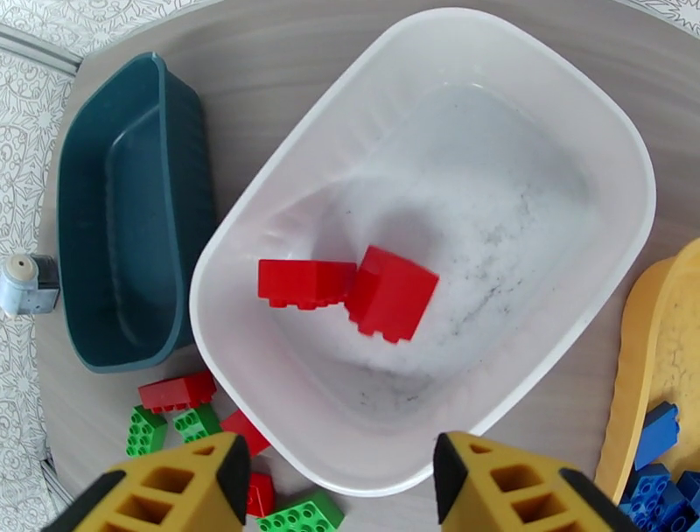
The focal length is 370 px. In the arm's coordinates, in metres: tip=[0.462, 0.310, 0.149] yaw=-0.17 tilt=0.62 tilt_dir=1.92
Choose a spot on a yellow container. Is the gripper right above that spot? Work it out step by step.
Yellow container: pixel (643, 350)
Going straight down, the gripper lands at: (424, 362)
Gap right in the picture ≈ 0.119 m
Gap up in the picture ≈ 0.010 m
Picture right, in the arm's axes = (cos(yaw), sin(yaw)) = (cos(-0.17), sin(-0.17)) = (0.986, -0.169)
Picture up, in the arm's axes = (-sin(yaw), cos(yaw)) = (0.169, 0.986)
Move = gap right × picture right + gap up × picture up = 0.119 × (0.986, -0.169) + 0.010 × (0.169, 0.986) = (0.119, -0.010) m
Target = tip + move = (0.462, 0.310) + (0.119, -0.010) = (0.581, 0.300) m
Distance to move = √(0.119² + (-0.010)²) = 0.119 m
Lined up (within 0.02 m)? 0.119 ≥ 0.02, so no
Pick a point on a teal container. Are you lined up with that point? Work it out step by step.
Teal container: pixel (131, 218)
Going straight down, the gripper lands at: (424, 362)
Gap right in the picture ≈ -0.255 m
Gap up in the picture ≈ 0.108 m
Picture right, in the arm's axes = (cos(yaw), sin(yaw)) = (cos(-0.17), sin(-0.17)) = (0.986, -0.169)
Picture up, in the arm's axes = (-sin(yaw), cos(yaw)) = (0.169, 0.986)
Move = gap right × picture right + gap up × picture up = -0.255 × (0.986, -0.169) + 0.108 × (0.169, 0.986) = (-0.233, 0.150) m
Target = tip + move = (0.462, 0.310) + (-0.233, 0.150) = (0.229, 0.460) m
Distance to move = √((-0.233)² + 0.150²) = 0.277 m
Lined up (within 0.02 m)? 0.277 ≥ 0.02, so no
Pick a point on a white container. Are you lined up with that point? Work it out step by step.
White container: pixel (490, 175)
Going straight down, the gripper lands at: (424, 362)
Gap right in the picture ≈ 0.043 m
Gap up in the picture ≈ 0.107 m
Picture right, in the arm's axes = (cos(yaw), sin(yaw)) = (cos(-0.17), sin(-0.17)) = (0.986, -0.169)
Picture up, in the arm's axes = (-sin(yaw), cos(yaw)) = (0.169, 0.986)
Move = gap right × picture right + gap up × picture up = 0.043 × (0.986, -0.169) + 0.107 × (0.169, 0.986) = (0.060, 0.098) m
Target = tip + move = (0.462, 0.310) + (0.060, 0.098) = (0.522, 0.408) m
Distance to move = √(0.060² + 0.098²) = 0.115 m
Lined up (within 0.02 m)? 0.115 ≥ 0.02, so no
